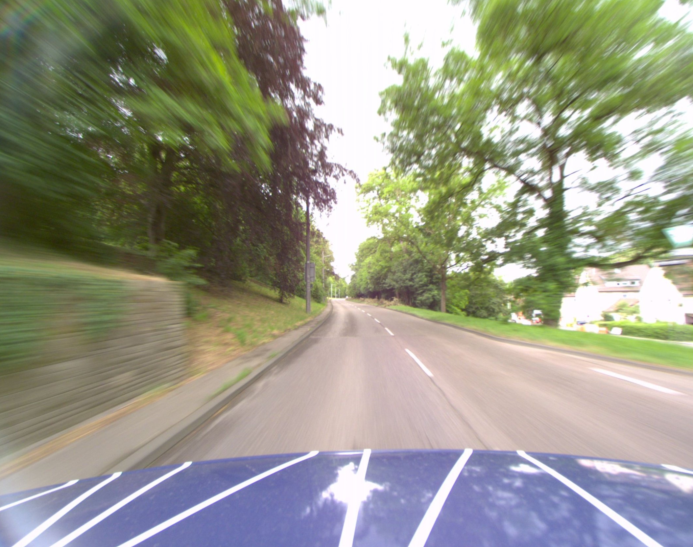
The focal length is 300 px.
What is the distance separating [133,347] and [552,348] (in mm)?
9461

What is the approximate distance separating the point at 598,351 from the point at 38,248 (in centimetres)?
1262

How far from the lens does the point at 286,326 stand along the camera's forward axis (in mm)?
13993

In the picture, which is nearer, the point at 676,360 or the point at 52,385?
the point at 52,385

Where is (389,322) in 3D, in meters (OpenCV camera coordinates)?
(2.75, 3.06, 18.19)

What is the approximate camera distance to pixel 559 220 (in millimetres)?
12292

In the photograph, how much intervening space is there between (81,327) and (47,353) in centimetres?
42

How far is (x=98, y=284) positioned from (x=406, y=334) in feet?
34.1

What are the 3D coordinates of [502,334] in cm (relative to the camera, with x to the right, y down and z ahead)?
(554, 217, 997)

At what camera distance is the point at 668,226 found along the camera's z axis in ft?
33.5

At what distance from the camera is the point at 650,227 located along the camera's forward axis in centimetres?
1173

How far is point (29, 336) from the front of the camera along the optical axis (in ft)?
10.3

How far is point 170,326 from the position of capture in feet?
18.0

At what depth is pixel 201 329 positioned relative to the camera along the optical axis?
9291 mm

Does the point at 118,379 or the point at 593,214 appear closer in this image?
the point at 118,379

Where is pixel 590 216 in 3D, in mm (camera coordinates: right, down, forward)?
(11573, -2677, 13557)

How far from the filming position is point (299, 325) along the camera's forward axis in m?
16.1

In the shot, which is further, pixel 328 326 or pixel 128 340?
pixel 328 326

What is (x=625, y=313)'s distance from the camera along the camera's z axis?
146ft

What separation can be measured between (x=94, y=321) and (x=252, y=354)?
4.59 meters

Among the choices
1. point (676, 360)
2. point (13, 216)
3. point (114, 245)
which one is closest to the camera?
point (13, 216)

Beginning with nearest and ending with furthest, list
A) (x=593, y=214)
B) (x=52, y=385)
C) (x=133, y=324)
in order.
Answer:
(x=52, y=385) → (x=133, y=324) → (x=593, y=214)

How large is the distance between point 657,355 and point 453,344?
499 cm
